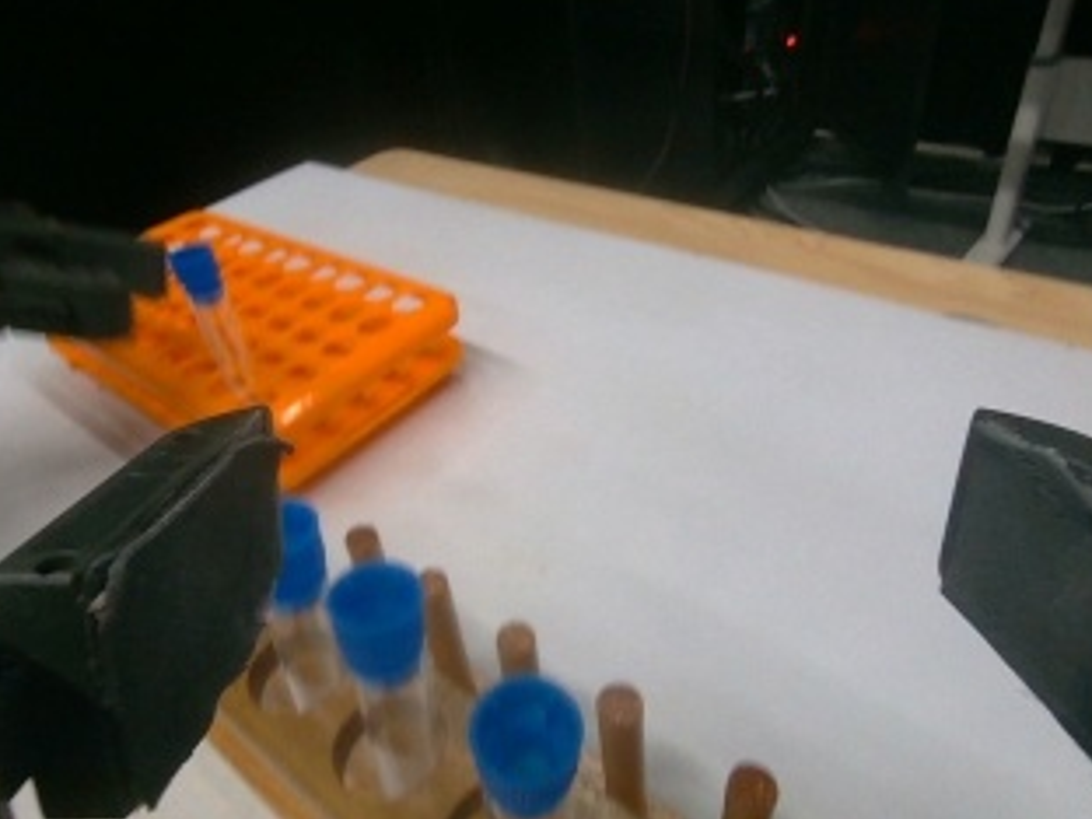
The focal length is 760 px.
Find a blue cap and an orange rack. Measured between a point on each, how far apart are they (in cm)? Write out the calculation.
Blue cap: at (526, 715), depth ≈ 11.0 cm
Orange rack: at (348, 323), depth ≈ 36.0 cm
Difference across the image ≈ 12.0 cm
Depth difference = 36.0 − 11.0 = 25.0 cm
Total distance = √(difference across the image² + depth difference²) = √(12.0² + 25.0²) = 27.7 cm
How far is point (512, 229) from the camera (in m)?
0.53
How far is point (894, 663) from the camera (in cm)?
24.3
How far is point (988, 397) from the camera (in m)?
0.34
